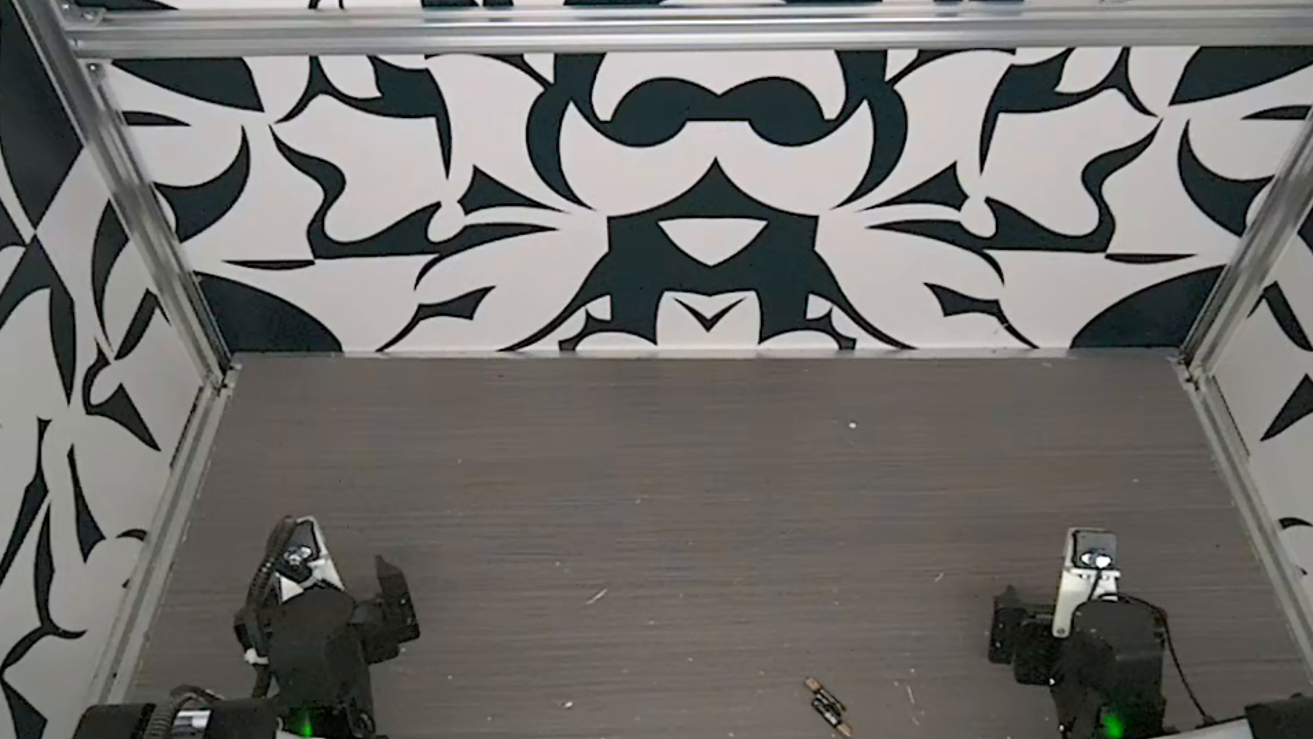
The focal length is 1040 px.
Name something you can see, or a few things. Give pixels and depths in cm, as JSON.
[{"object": "aluminium frame rail", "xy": [398, 21], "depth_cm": 96.0}]
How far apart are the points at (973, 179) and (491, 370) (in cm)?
57.7
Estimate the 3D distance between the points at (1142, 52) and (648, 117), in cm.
47.1
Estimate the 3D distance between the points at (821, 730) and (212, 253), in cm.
83.0
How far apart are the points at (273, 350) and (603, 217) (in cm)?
44.5
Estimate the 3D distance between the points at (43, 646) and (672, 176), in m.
0.75
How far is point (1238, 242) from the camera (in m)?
1.16
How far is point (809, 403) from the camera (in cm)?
123.0
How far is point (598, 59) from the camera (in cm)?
99.2
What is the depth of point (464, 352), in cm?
125.9
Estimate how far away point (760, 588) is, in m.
1.03
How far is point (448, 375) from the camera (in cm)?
121.2
